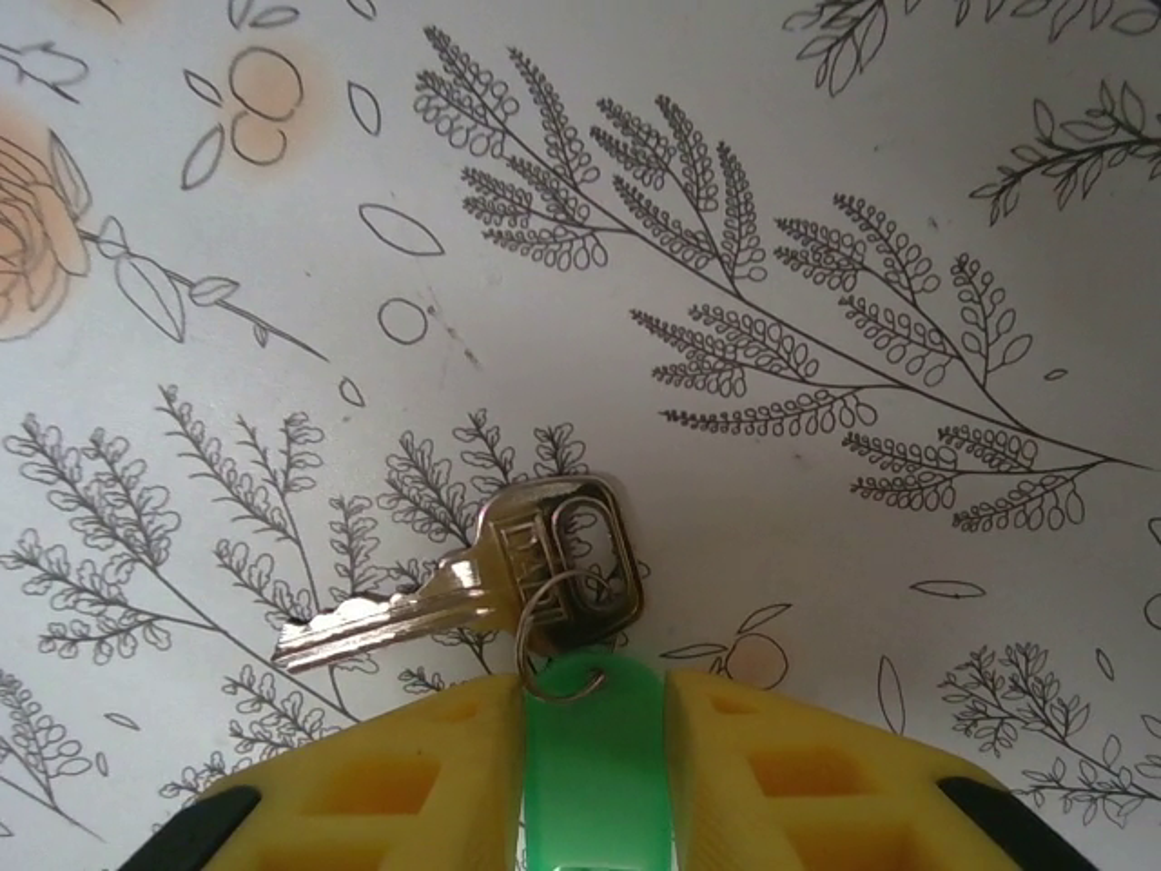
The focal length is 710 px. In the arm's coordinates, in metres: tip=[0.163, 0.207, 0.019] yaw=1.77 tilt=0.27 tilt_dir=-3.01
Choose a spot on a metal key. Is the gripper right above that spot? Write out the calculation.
Metal key: at (481, 585)
Going straight down, the gripper lands at: (593, 688)
Error right in the picture ≈ -0.016 m
Error up in the picture ≈ 0.013 m
Picture right, in the arm's axes = (cos(yaw), sin(yaw)) = (cos(1.77), sin(1.77)) = (-0.198, 0.980)
Picture up, in the arm's axes = (-sin(yaw), cos(yaw)) = (-0.980, -0.198)
Move = error right × picture right + error up × picture up = -0.016 × (-0.198, 0.980) + 0.013 × (-0.980, -0.198) = (-0.010, -0.018) m
New position = tip + move = (0.163, 0.207) + (-0.010, -0.018) = (0.153, 0.189) m
Distance to move = √((-0.010)² + (-0.018)²) = 0.021 m
Lined up (within 0.02 m)? 0.021 ≥ 0.02, so no
